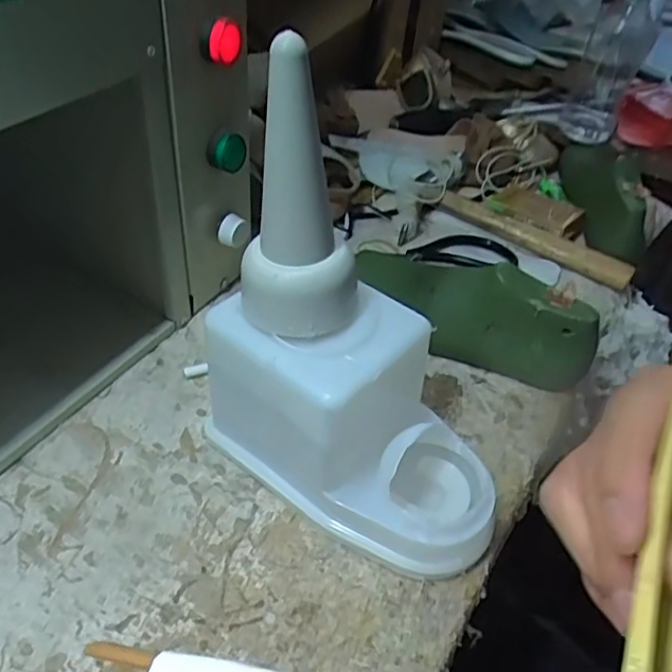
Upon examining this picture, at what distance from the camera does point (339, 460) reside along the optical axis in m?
0.361

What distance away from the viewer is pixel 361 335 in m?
0.377

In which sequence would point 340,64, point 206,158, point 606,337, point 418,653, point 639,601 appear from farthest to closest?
point 340,64 > point 606,337 > point 206,158 > point 418,653 > point 639,601

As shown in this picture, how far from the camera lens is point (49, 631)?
35.5cm

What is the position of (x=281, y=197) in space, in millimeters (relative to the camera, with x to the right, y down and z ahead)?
(-30, -76, 348)

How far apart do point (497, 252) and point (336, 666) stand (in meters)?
0.414

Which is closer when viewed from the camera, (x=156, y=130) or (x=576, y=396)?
(x=156, y=130)

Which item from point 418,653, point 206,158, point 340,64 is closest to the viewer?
point 418,653

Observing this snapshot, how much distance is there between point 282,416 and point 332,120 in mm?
433

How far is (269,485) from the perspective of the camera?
16.71 inches

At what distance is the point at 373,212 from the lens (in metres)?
0.665

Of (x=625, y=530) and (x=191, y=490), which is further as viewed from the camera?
(x=191, y=490)

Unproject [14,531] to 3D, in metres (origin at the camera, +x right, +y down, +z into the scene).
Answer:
(-0.202, 0.123, 0.395)

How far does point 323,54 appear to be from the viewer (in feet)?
2.934

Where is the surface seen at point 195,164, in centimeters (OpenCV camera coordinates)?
(-10.4, -12.6, 46.5)

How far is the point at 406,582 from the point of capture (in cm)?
38.5

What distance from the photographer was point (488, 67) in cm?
87.5

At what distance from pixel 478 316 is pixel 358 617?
0.243 metres

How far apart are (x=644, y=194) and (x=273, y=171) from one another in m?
0.410

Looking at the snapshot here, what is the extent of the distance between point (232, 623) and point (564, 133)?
2.250 feet

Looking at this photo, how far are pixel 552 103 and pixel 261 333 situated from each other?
61.4 cm

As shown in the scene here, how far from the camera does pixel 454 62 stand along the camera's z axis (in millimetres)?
875
